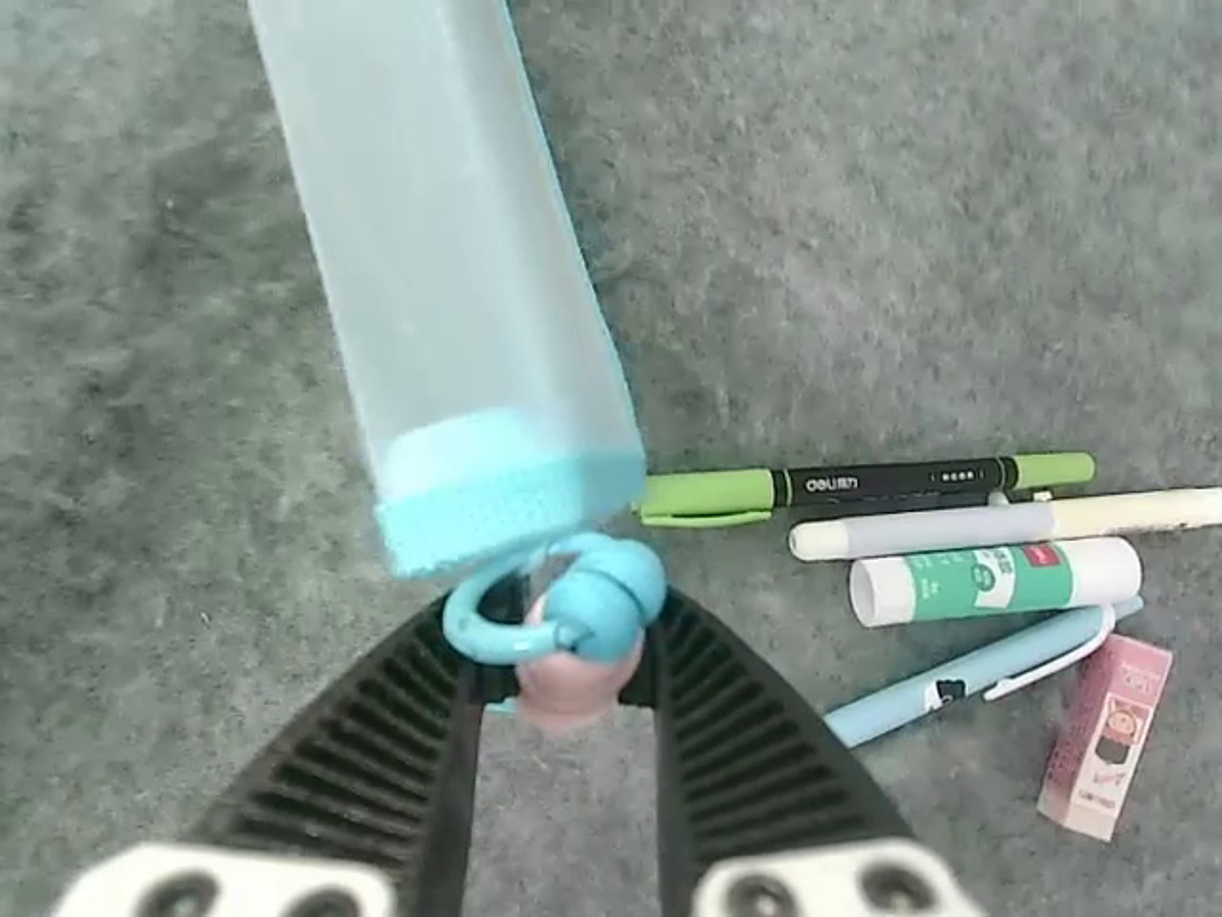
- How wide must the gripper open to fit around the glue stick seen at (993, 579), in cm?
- Just about 1.8 cm.
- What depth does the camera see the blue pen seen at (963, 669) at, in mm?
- It's 260 mm away.
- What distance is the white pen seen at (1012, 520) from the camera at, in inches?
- 10.3 in, roughly.
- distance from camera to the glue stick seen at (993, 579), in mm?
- Roughly 254 mm from the viewpoint.
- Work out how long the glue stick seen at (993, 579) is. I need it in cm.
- Approximately 8.7 cm.
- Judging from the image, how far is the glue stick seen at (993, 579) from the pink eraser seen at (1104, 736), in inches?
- My estimate is 2.3 in.
